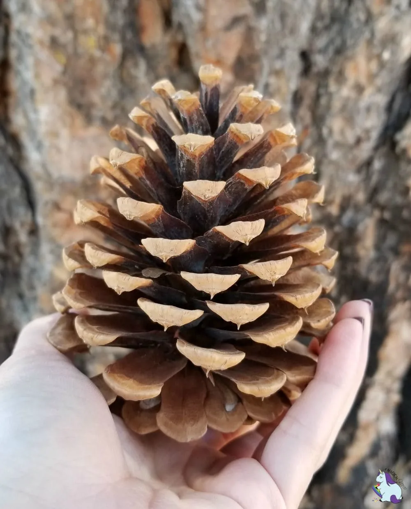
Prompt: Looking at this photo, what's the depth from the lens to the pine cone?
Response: 19.3 cm

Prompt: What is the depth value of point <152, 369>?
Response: 19.1 cm

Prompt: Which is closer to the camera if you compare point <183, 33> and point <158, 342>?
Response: point <158, 342>

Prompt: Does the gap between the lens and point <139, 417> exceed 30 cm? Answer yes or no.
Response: no

